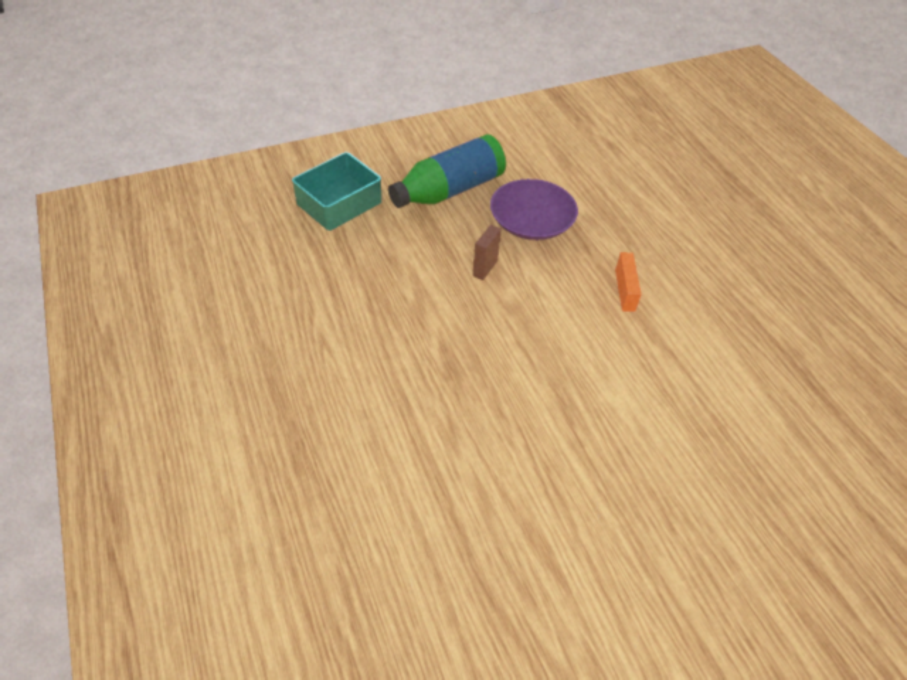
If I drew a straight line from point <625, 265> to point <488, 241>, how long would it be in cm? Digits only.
15.7
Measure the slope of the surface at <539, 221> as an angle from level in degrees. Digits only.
0
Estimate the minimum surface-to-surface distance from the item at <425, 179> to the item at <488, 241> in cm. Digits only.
9.6
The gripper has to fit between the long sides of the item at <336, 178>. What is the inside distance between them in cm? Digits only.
6.8
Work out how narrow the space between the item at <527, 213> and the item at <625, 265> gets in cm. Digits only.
6.8
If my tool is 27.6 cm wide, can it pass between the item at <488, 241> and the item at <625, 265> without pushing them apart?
No.
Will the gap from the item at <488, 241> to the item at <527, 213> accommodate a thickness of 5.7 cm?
No.
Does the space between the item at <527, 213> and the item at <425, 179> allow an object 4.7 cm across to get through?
No.
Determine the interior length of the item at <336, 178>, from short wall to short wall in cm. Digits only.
8.2
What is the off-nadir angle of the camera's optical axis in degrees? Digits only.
39
